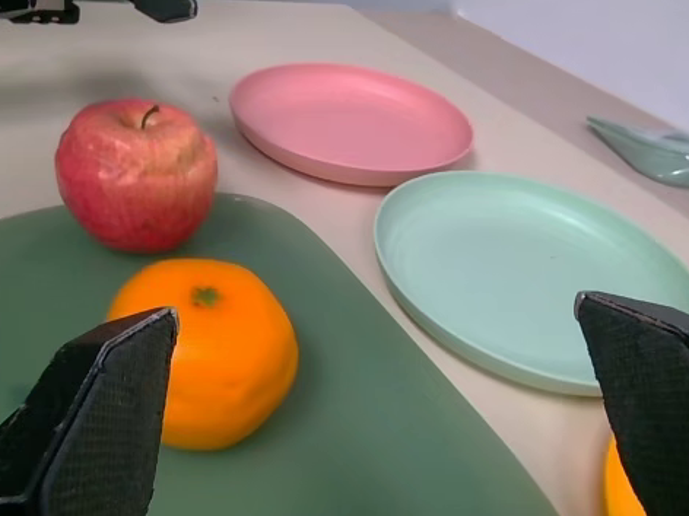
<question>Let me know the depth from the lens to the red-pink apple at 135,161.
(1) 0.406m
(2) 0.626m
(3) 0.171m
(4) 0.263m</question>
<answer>4</answer>
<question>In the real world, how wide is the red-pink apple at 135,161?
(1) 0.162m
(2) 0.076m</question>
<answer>2</answer>
